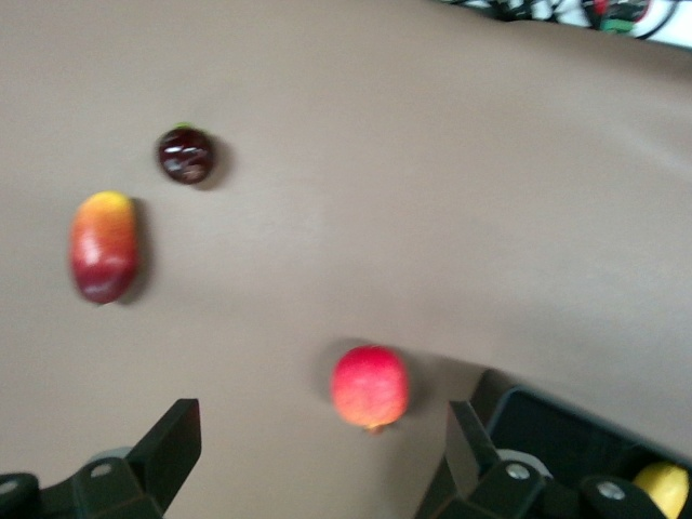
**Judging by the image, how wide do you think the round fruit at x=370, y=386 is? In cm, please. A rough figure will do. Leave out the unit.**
8

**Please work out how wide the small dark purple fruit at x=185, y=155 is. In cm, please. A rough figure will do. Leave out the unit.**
6

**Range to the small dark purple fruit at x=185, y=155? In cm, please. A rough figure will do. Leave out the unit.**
42

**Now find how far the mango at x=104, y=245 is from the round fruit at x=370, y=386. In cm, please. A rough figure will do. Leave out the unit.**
31

